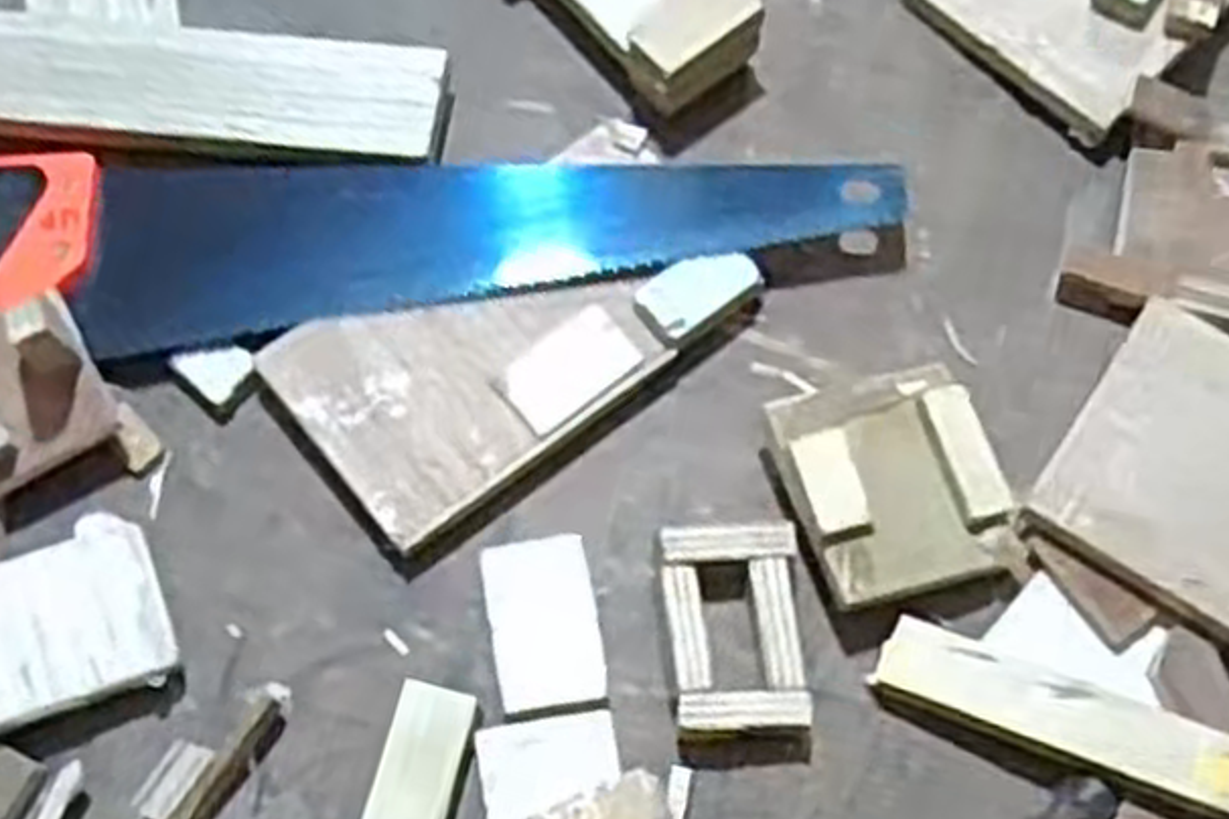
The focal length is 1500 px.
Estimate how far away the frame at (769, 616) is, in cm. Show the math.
Opposite edges: (723, 524), (745, 737)
Actual span ≈ 9.4 cm
Apparent span = √((745 - 723)² + (737 - 524)²) = 214 px
Distance from the camera = focal length × actual span / apparent span = 1500 × 9.4 / 214 = 65.9 cm
